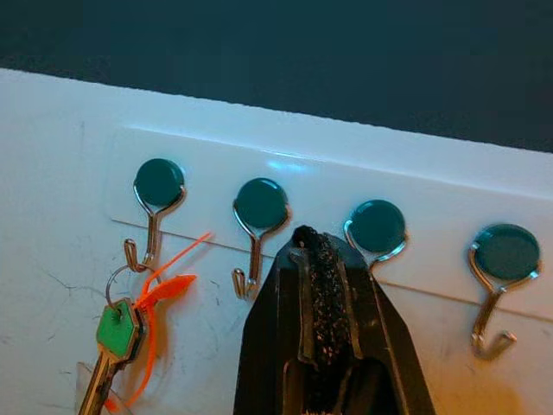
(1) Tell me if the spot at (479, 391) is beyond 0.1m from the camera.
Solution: yes
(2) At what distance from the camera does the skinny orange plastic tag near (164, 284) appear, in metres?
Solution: 0.136m
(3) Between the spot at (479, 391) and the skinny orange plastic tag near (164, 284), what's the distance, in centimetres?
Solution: 12.1cm
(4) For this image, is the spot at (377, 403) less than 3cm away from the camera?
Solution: no
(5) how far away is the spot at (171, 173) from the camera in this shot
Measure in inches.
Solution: 5.6in
